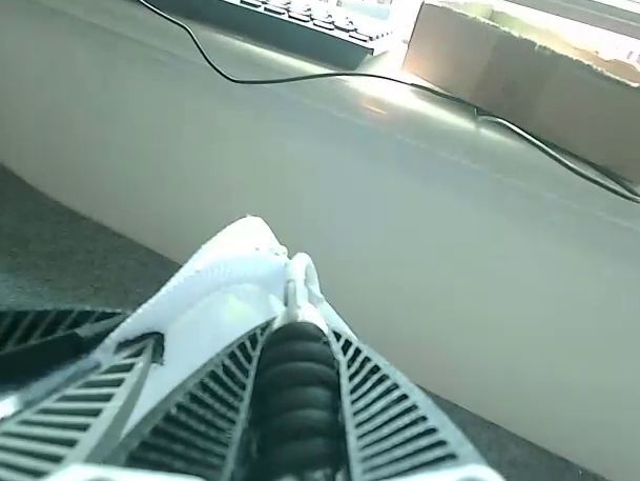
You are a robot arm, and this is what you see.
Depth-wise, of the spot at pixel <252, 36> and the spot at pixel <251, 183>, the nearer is the spot at pixel <252, 36>.
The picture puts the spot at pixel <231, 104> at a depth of 41.6 centimetres.
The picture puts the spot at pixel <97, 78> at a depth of 47.2 centimetres.
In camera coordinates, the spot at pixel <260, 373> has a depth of 10.6 centimetres.
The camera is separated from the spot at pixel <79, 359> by 11.4 centimetres.
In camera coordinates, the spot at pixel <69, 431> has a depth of 8.2 centimetres.
